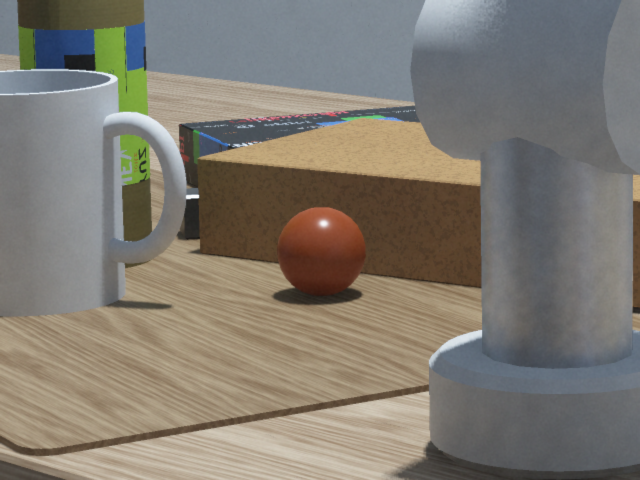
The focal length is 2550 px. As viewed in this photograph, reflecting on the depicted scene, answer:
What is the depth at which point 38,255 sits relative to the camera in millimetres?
1113

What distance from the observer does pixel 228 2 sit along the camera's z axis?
14.689 feet

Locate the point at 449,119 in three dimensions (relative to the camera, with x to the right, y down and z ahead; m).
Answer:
(0.044, -0.041, 0.874)

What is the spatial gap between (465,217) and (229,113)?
0.587 metres

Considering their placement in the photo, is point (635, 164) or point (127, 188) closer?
point (635, 164)

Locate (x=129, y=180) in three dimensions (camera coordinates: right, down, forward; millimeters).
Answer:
(-90, -28, 1208)

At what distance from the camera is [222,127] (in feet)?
4.685

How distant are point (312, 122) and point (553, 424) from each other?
59.9cm

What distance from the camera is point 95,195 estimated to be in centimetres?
112.3

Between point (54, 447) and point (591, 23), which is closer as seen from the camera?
point (591, 23)

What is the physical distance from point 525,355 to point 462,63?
0.103m

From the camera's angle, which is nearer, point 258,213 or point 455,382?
point 455,382

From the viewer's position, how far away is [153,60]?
15.058 feet

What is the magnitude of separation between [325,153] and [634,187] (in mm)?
176

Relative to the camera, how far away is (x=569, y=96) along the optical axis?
2.761 feet

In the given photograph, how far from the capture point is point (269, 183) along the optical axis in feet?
3.974

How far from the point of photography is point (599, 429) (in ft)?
2.826
